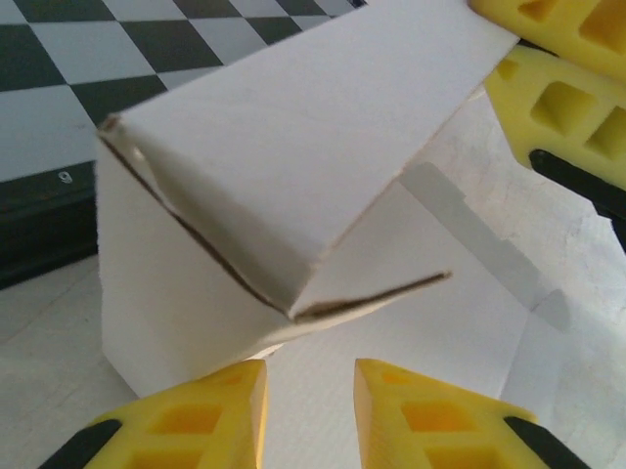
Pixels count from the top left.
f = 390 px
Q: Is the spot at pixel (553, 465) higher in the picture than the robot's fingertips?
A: No.
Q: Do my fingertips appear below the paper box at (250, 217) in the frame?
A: Yes.
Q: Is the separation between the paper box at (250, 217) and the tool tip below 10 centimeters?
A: Yes.
